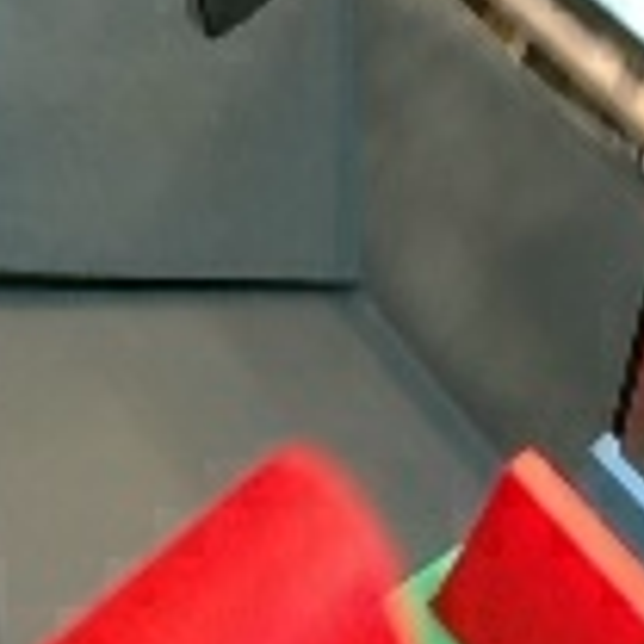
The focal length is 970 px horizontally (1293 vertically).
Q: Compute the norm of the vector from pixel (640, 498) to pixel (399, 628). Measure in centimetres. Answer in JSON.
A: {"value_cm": 22.2}
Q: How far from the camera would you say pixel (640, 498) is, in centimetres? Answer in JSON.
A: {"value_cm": 36.2}
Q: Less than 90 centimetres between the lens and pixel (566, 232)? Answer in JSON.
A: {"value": true}
